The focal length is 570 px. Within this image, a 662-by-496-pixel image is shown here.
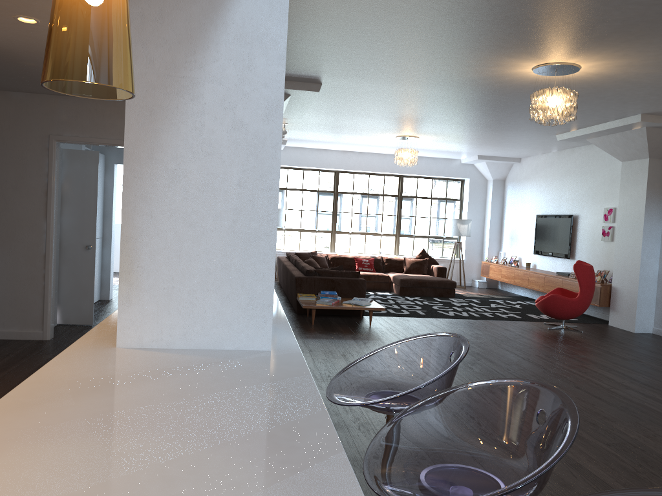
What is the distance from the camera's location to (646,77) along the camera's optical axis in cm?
571

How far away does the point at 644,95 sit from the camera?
6.45 meters

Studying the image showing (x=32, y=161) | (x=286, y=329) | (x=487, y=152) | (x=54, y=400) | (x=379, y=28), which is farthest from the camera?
(x=487, y=152)

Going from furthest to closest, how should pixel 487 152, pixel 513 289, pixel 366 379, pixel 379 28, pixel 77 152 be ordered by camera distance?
1. pixel 513 289
2. pixel 487 152
3. pixel 77 152
4. pixel 379 28
5. pixel 366 379

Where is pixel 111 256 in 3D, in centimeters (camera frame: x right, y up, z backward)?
(-331, -13, -865)

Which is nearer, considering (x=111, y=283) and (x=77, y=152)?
(x=77, y=152)

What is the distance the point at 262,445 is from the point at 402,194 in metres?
12.7

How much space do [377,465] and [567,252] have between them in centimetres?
1012

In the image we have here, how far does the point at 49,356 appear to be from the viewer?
529cm

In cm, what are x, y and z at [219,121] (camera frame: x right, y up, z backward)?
(-44, 50, -224)

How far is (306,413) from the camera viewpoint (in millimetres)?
1598

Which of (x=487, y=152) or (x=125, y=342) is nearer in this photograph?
(x=125, y=342)

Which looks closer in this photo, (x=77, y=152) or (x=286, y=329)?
(x=286, y=329)

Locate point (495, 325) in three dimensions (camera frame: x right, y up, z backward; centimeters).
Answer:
(238, -113, -831)

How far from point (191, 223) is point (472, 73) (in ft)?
14.8

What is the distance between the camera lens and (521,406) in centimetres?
150

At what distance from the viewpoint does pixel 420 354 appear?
2.19m

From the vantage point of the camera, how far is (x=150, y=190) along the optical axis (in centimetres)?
222

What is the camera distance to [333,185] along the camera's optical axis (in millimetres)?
13481

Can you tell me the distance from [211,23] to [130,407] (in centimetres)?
146

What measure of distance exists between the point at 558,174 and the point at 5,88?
942 cm

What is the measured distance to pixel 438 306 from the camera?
32.6 ft

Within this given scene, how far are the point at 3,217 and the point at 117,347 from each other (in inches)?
172
